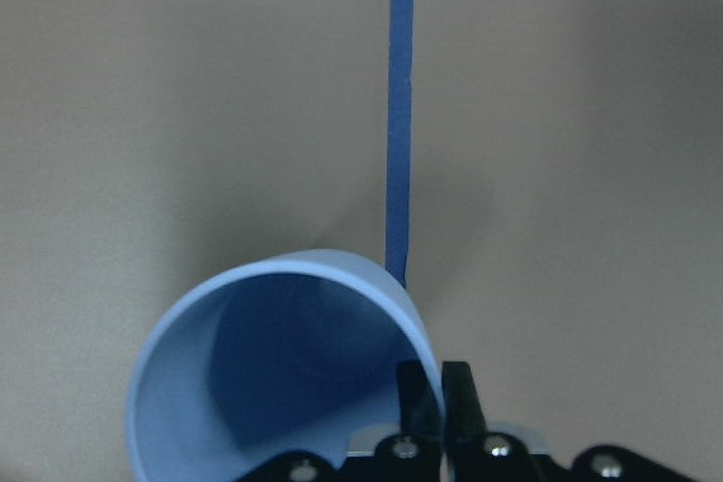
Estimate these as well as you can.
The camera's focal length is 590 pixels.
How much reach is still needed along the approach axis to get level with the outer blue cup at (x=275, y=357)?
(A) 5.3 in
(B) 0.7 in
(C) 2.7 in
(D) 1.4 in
(C)
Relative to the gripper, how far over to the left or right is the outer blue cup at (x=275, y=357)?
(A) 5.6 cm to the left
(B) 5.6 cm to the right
(A)
